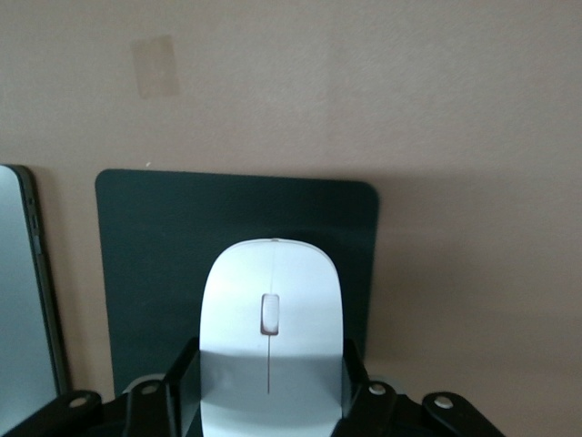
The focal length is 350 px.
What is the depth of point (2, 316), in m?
0.220
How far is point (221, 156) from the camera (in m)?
0.193
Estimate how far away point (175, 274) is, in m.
0.211
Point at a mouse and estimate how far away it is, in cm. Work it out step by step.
Position in the image: (271, 320)
Opposite edges: (199, 337), (342, 337)
Apparent size = 342 - 199 = 143 px
Actual size ~ 5.6 cm
Distance from the camera = focal length * actual size / apparent size = 350 * 5.6 / 143 = 13.7 cm
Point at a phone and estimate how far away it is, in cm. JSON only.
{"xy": [33, 361], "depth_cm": 22.6}
